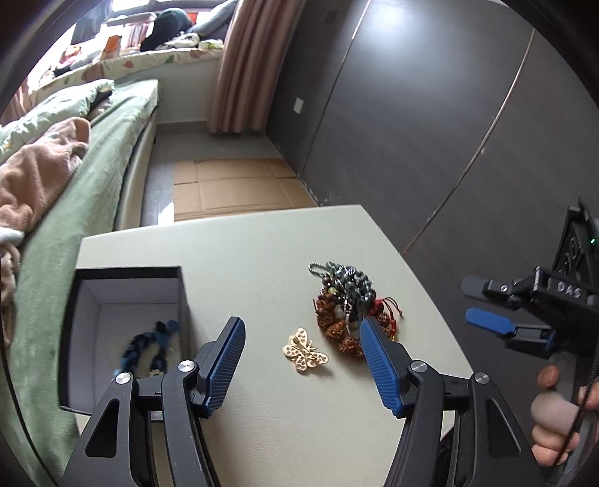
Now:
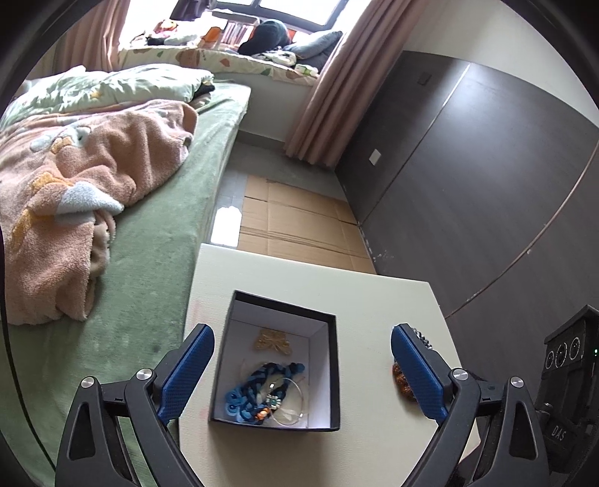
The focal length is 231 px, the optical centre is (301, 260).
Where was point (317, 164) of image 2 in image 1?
[244, 131]
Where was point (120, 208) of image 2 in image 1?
[20, 235]
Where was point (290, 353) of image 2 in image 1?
[162, 327]
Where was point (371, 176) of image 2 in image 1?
[300, 125]
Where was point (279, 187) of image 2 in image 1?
[207, 164]
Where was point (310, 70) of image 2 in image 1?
[214, 43]
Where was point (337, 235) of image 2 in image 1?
[276, 193]
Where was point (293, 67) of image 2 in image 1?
[197, 46]
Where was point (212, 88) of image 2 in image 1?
[110, 92]
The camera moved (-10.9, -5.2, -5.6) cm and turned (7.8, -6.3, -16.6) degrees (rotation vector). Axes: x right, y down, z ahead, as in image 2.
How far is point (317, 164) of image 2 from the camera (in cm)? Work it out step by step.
Match in image 1: (244, 131)
Lens distortion: too large to triangulate
Depth ≈ 168.7 cm
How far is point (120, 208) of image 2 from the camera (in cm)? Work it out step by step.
Match in image 1: (20, 235)
Lens distortion: too large to triangulate
Depth ≈ 23.2 cm
